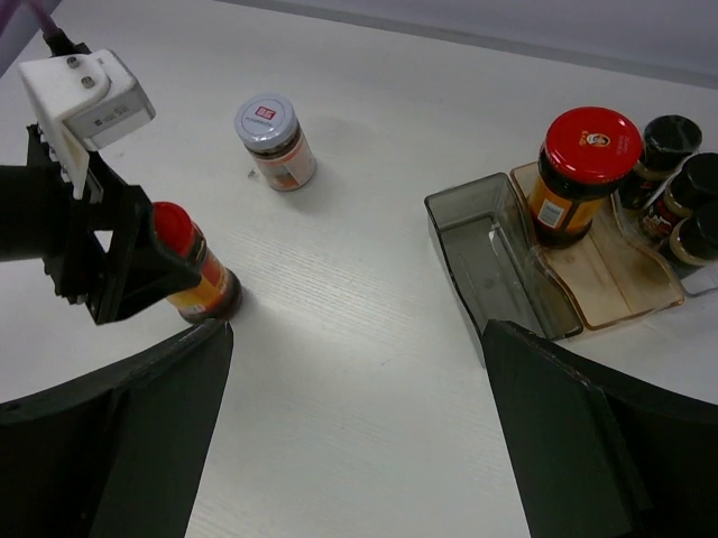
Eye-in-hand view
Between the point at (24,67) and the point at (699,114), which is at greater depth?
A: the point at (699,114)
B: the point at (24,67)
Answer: A
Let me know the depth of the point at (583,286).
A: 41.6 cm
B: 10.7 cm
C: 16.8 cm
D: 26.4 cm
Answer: A
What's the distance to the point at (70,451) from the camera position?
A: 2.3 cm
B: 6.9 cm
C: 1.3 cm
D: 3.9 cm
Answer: B
